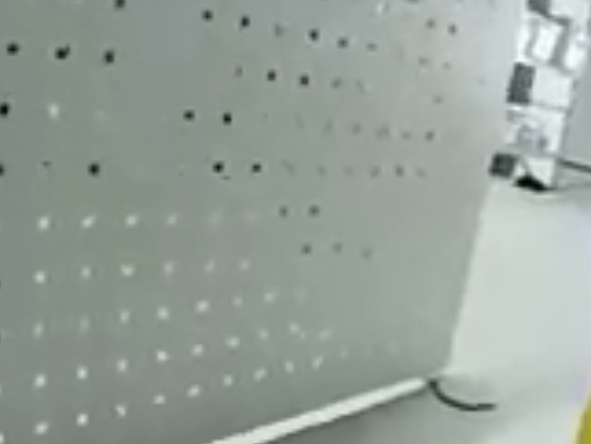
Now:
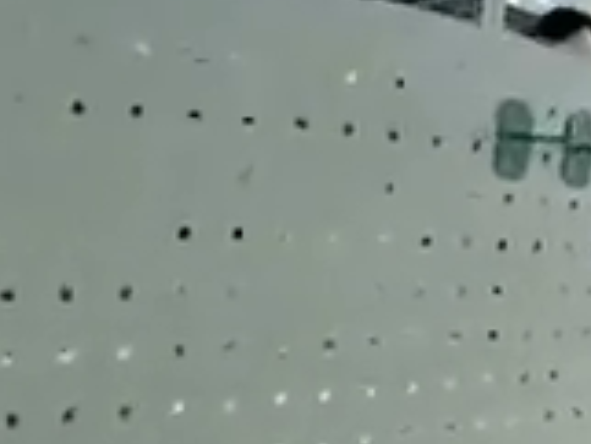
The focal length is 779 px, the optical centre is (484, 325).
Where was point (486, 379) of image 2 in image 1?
[254, 166]
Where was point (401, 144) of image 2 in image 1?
out of view
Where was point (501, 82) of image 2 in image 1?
out of view
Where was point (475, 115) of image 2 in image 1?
out of view
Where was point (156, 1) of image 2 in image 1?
out of view
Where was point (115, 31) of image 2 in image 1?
out of view
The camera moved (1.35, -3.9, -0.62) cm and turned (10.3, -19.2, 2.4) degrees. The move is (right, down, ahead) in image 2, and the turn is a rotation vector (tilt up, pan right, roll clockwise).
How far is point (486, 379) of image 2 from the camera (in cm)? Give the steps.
Match in image 1: (254, 166)
Lens distortion: too large to triangulate
Depth by eye ≈ 43.8 cm
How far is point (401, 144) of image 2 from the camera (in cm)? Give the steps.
Match in image 1: out of view, so can't triangulate
Depth by eye ≈ 37.3 cm
